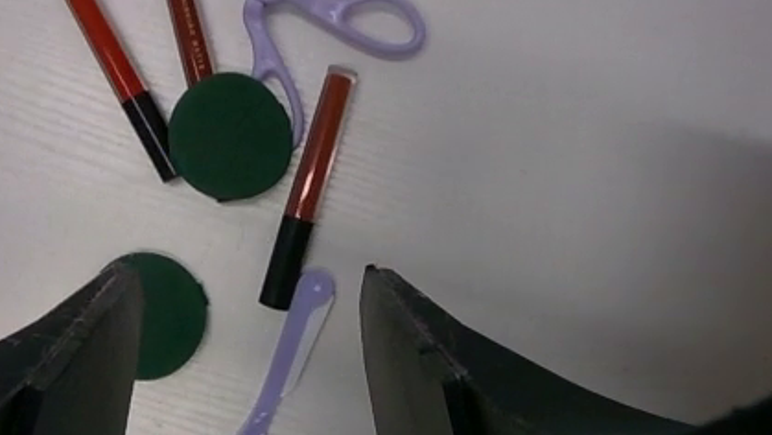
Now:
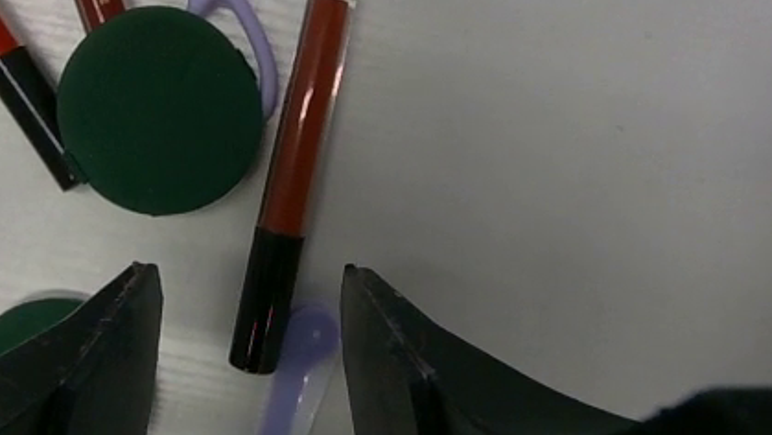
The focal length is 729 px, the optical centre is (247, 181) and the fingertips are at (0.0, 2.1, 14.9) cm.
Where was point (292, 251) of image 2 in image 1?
[305, 232]
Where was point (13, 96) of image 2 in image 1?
[139, 122]
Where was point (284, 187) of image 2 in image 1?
[303, 191]
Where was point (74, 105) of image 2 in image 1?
[177, 130]
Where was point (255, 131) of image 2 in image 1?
[287, 155]
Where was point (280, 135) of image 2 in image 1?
[303, 158]
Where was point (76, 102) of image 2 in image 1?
[180, 127]
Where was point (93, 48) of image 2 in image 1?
[191, 97]
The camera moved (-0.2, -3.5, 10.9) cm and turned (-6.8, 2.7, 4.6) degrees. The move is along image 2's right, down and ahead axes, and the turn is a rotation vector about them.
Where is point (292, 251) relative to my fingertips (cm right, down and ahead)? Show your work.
Match in image 1: (305, 232)
Lens distortion: small
Without the rotation = (305, 232) rotated by (6.8, -2.7, -4.6) degrees = (271, 142)
Disparity in y = 142 - 251 = -109 px
Pixels from centre = 142 - 181 = -39 px
Depth = (focal length * move down - pixels from centre * move ahead) / disparity = (729 * (-3.5) - (-39) * 10.9) / (-109) = (-2551.5 - (-425.1)) / (-109) = -2126.4 / (-109) = 19.5 cm
Right of the camera = (x - centre x) * depth / focal length = (292 - 247) * 19.5 / 729 = 1.2 cm
Down from the camera = (y - centre y) * depth / focal length = (251 - 181) * 19.5 / 729 = 1.9 cm
From the fingertips = (right, down, depth) - fingertips = (1.2, 1.9, 19.5) - (0.0, 2.1, 14.9) = (1.2, -0.2, 4.6) cm
Is that point where the fingertips would close? no
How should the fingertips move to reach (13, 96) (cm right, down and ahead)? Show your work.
Match in image 1: (139, 122)
Lens distortion: small
Without the rotation = (139, 122) rotated by (6.8, -2.7, -4.6) degrees = (94, 43)
Disparity in x = 94 - 13 = 81 px
Pixels from centre = 94 - 247 = -153 px
Depth = (focal length * move right - pixels from centre * move ahead) / disparity = (729 * (-0.2) - (-153) * 10.9) / 81 = (-145.8 - (-1667.7)) / 81 = 1521.9 / 81 = 18.8 cm
Right of the camera = (x - centre x) * depth / focal length = (13 - 247) * 18.8 / 729 = -6.0 cm
Down from the camera = (y - centre y) * depth / focal length = (96 - 181) * 18.8 / 729 = -2.2 cm
From the fingertips = (right, down, depth) - fingertips = (-6.0, -2.2, 18.8) - (0.0, 2.1, 14.9) = (-6.0, -4.3, 3.9) cm
Is that point where the fingertips would close? no
